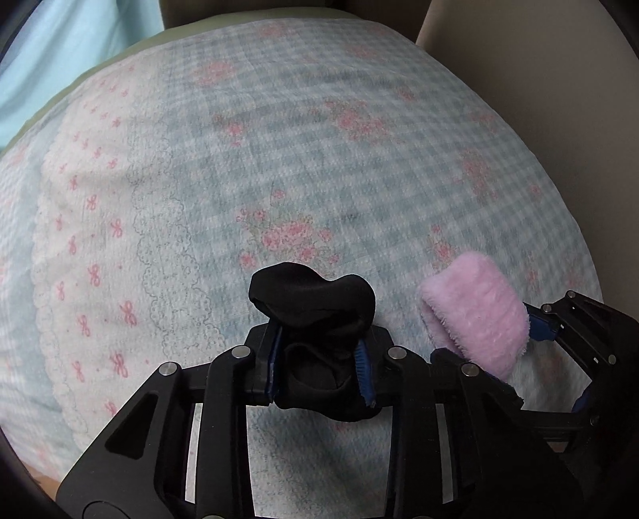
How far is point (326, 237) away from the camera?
0.14m

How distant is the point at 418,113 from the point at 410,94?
33 millimetres

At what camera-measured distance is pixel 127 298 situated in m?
0.11

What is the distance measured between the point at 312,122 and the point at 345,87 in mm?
63

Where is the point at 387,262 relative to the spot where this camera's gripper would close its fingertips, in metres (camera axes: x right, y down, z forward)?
(0.039, -0.025, 0.008)

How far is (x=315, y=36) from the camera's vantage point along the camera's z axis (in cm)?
22.8

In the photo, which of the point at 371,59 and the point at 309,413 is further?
the point at 371,59

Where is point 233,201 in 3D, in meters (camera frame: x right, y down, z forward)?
(-0.053, -0.026, 0.140)

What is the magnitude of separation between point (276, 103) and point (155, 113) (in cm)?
11.3

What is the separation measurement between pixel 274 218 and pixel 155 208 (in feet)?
0.27

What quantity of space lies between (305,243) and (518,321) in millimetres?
128

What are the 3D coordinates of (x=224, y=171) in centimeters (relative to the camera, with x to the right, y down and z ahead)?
(-6.2, -4.8, 14.6)

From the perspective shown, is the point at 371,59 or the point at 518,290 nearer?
the point at 518,290

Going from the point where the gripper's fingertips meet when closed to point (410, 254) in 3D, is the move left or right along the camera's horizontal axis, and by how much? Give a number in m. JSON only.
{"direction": "right", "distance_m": 0.054}

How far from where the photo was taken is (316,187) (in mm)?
149

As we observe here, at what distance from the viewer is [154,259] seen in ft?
0.40

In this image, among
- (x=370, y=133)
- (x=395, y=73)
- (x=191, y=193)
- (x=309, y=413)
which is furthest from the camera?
(x=395, y=73)

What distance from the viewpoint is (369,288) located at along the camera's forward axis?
0.09 m

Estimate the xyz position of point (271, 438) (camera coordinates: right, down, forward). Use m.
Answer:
(-0.026, 0.103, 0.098)

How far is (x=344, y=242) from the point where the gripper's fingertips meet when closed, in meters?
0.04

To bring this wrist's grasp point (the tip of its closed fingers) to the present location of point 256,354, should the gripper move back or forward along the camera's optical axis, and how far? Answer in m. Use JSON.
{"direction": "back", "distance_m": 0.053}

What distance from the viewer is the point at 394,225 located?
0.15 m

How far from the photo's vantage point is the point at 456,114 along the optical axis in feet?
0.66

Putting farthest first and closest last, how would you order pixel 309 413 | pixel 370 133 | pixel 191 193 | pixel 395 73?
pixel 395 73, pixel 370 133, pixel 191 193, pixel 309 413

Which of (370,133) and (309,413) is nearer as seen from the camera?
(309,413)

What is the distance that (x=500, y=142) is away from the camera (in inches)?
7.80

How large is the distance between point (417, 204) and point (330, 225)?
62mm
